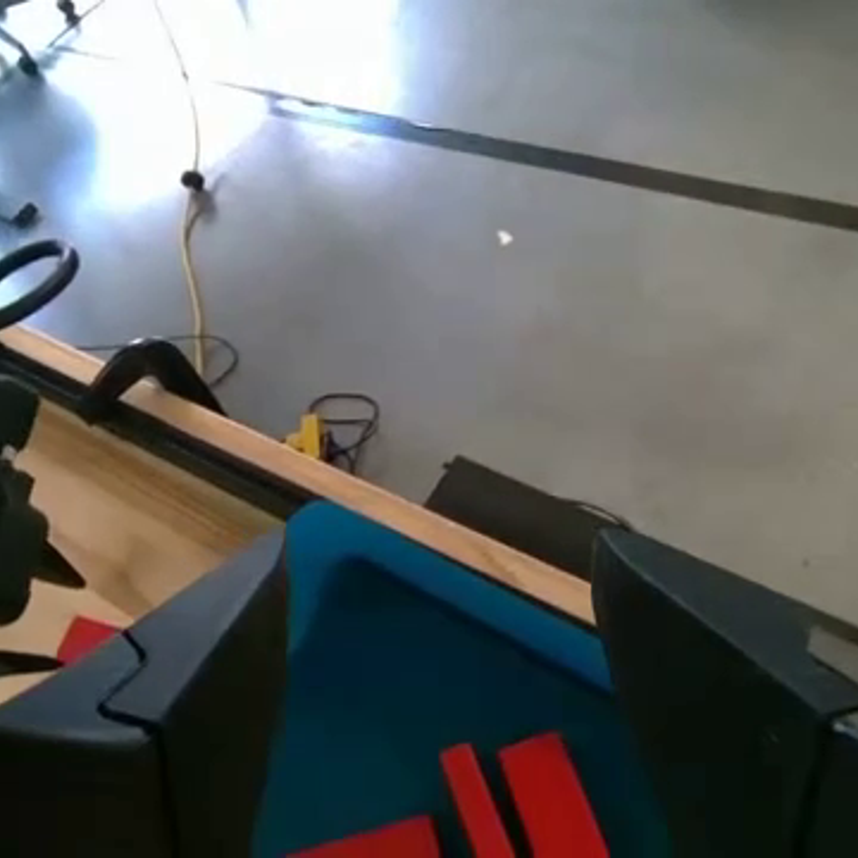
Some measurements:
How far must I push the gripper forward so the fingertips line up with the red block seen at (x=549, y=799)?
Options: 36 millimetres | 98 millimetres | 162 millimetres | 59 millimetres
162 millimetres
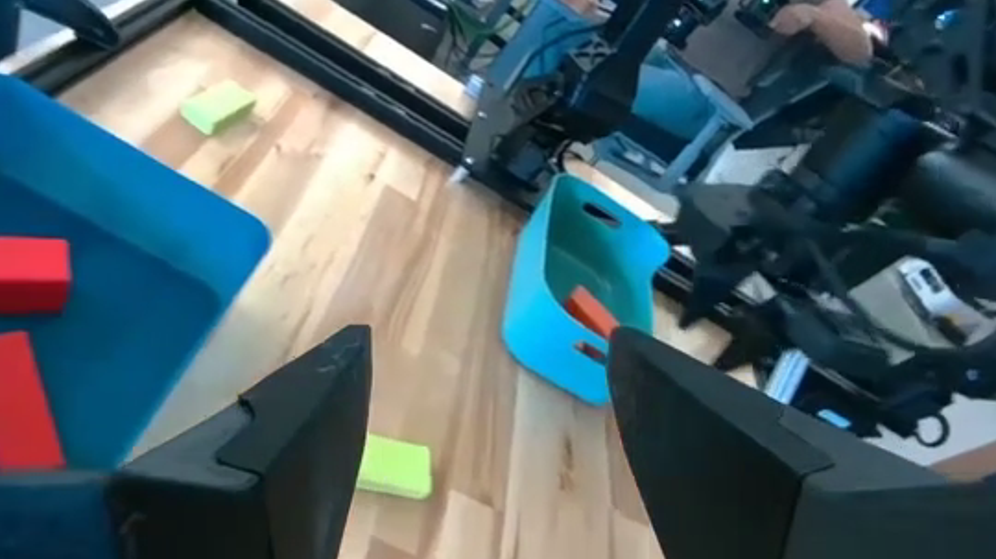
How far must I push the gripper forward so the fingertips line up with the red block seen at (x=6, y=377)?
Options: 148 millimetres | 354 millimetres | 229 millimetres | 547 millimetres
148 millimetres
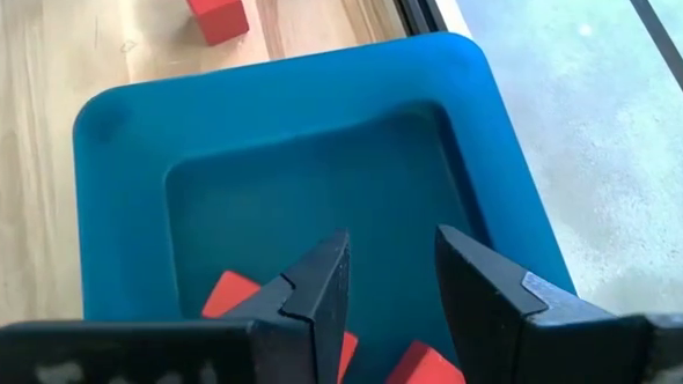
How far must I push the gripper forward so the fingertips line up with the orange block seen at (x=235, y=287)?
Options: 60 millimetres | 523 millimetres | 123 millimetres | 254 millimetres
60 millimetres
